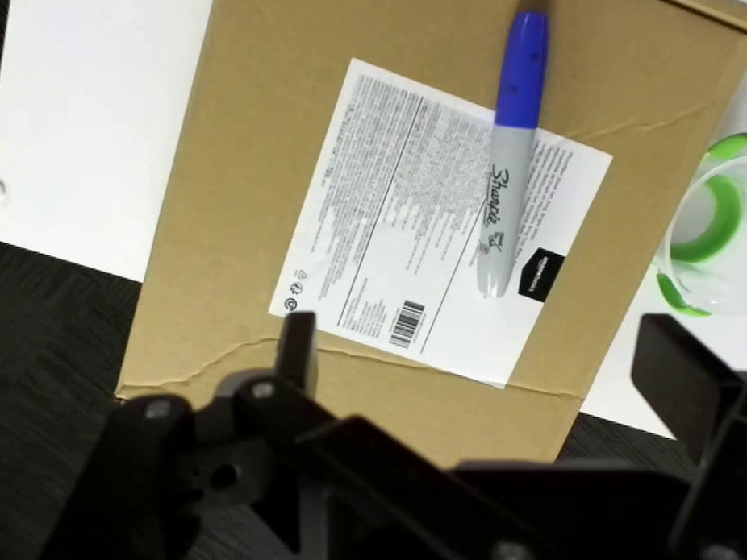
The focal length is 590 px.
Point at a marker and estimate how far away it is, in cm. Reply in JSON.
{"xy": [512, 165], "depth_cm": 28.0}
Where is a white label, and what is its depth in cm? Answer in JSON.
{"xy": [403, 222], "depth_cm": 30.6}
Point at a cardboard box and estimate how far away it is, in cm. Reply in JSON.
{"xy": [209, 238], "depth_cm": 30.5}
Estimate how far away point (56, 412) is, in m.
1.162
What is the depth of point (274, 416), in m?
0.106
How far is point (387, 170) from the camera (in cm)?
29.8
